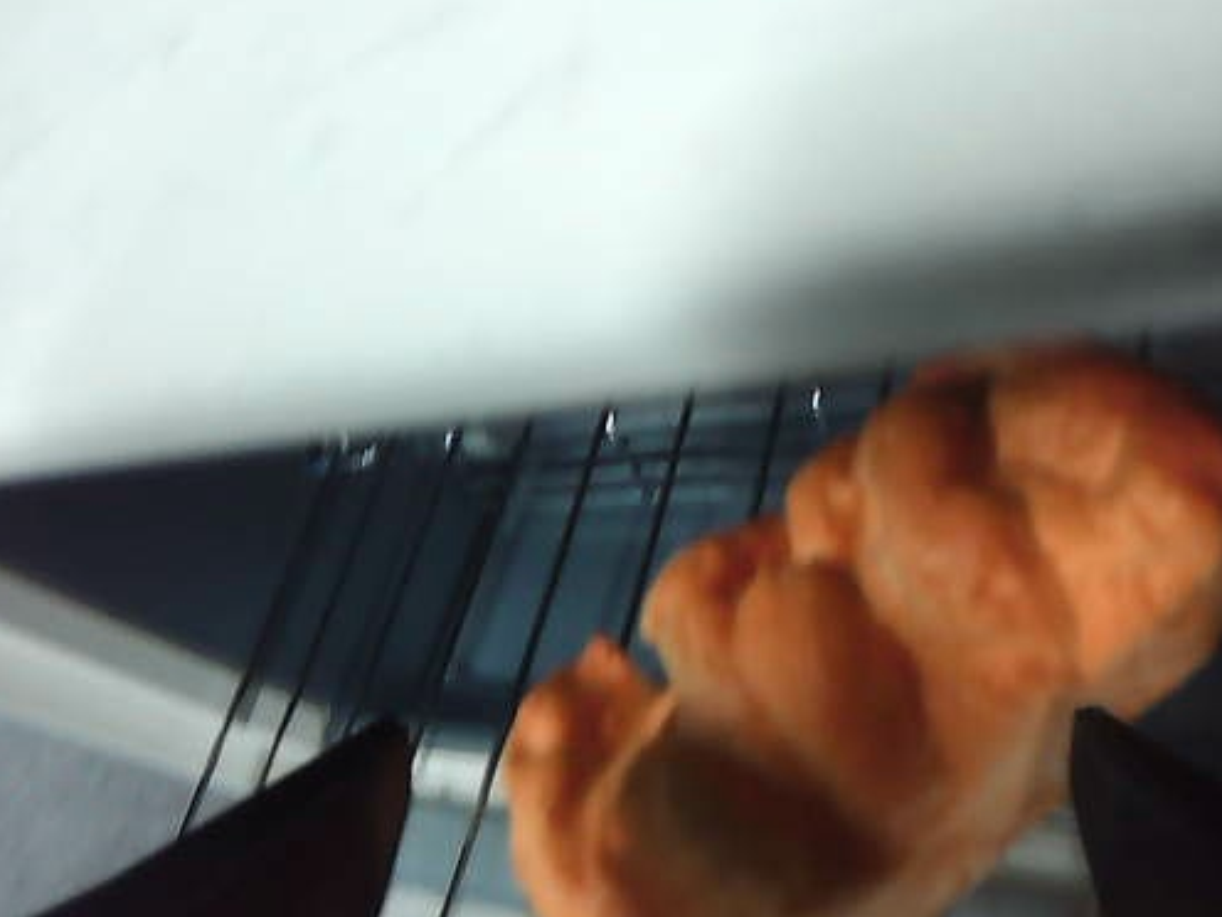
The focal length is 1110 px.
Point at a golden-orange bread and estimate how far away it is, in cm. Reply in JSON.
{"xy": [1023, 548], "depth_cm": 12.4}
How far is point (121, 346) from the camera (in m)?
0.08
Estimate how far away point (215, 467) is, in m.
0.27
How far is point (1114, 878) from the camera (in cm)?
10.9
